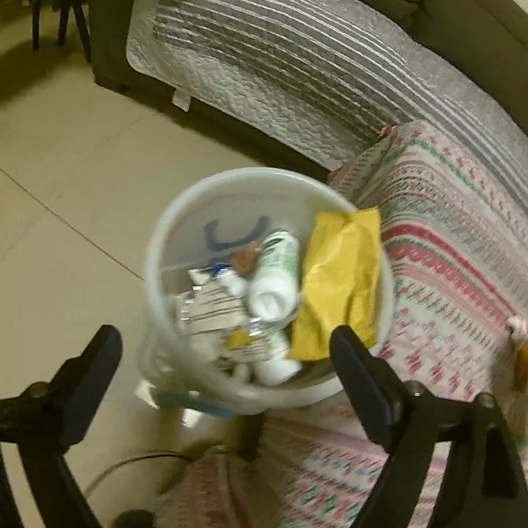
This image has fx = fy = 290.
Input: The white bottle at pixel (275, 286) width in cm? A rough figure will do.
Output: approximately 3 centimeters
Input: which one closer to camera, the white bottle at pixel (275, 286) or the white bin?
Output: the white bottle
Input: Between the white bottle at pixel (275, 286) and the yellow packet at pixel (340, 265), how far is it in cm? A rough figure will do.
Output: approximately 5 centimeters
